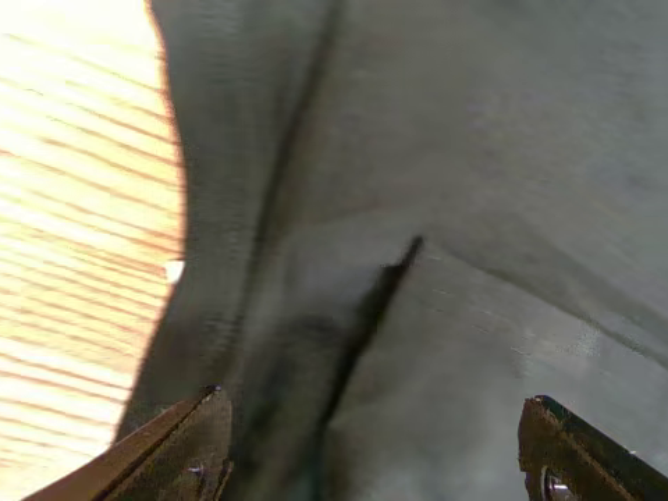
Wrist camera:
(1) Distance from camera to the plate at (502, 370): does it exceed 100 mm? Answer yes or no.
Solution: Not in view.
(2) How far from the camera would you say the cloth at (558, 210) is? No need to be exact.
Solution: 163 mm.
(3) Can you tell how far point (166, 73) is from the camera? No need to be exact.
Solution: 153 mm.
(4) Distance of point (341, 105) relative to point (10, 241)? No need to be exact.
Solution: 119 mm.
